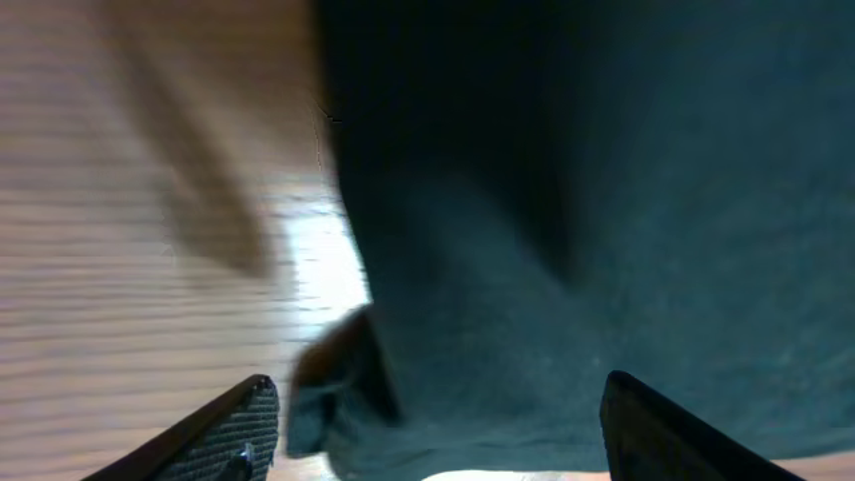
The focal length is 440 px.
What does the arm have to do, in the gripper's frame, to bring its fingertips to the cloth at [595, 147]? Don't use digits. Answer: two inches to the right; two inches up; two inches forward
